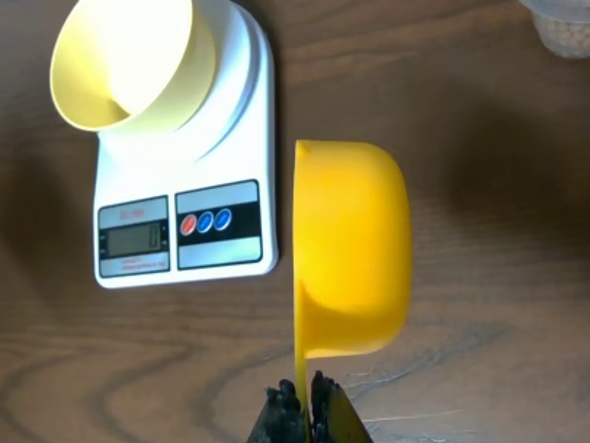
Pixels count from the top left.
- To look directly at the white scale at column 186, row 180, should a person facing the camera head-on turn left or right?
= right
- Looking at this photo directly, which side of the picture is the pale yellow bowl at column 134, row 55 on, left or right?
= left
